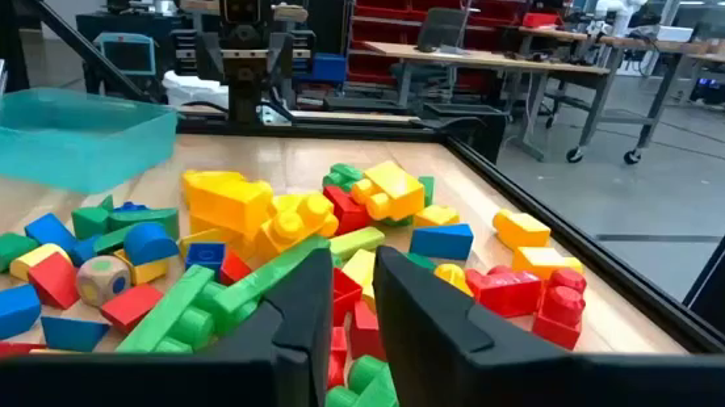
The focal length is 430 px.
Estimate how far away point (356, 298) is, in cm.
32.2
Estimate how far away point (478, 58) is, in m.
3.240
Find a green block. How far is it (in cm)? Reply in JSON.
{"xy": [11, 246], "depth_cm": 36.5}
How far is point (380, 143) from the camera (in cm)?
77.3
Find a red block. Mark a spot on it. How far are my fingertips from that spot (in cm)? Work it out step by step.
Where the fingertips would meet: at (354, 263), depth ≈ 10.9 cm
Red block: at (130, 306), depth ≈ 31.4 cm
Ahead = object depth - fingertip depth = 31.4 - 10.9 = 20.5 cm
Right of the fingertips ≈ -14.6 cm
Down from the fingertips ≈ 6.7 cm
Straight-line distance = sqrt(ahead^2 + right^2 + down^2) = sqrt(20.5^2 + (-14.6)^2 + 6.7^2) = 26.0 cm
